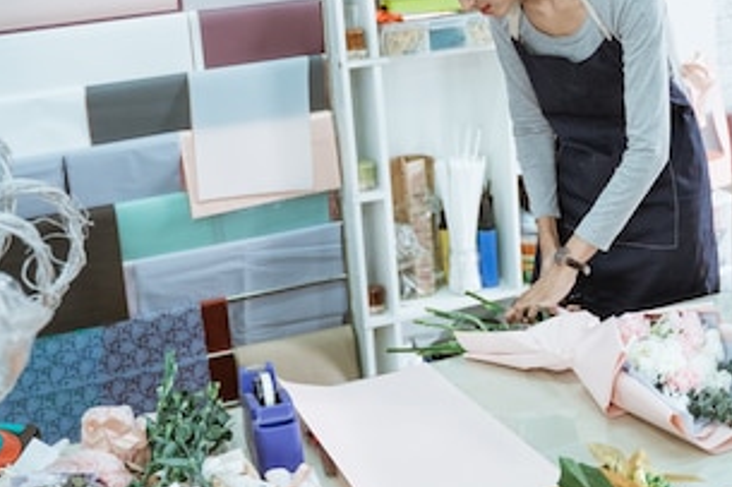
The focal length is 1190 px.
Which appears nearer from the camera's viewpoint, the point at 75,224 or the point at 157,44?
the point at 75,224

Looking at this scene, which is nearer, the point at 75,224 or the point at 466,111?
the point at 75,224

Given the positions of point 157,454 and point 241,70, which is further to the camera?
point 241,70

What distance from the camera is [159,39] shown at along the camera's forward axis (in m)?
3.52

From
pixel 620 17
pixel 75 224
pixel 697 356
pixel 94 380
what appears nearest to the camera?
pixel 75 224

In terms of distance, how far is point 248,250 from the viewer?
374 centimetres

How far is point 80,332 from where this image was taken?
11.3 ft

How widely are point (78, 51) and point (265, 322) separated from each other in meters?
1.01

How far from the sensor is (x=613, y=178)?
2.35 metres

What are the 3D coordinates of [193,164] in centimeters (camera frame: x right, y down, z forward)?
(-51, -24, 363)

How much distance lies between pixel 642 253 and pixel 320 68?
1.45m

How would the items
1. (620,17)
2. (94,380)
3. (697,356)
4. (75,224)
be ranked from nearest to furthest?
(75,224)
(697,356)
(620,17)
(94,380)

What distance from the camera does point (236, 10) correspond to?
3549mm

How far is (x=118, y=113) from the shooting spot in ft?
11.6

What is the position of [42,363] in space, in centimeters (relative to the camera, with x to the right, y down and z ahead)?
(-87, 32, 335)

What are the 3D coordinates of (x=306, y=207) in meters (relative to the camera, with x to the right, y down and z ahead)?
(-0.19, -0.12, 3.80)

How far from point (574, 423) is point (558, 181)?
1.10 m

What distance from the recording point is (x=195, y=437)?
145cm

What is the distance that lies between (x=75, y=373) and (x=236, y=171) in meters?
0.75

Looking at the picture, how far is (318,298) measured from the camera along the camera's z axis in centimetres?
387

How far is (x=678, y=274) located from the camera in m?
2.57

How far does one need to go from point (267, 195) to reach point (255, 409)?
2.21 metres

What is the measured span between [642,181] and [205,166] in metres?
1.68
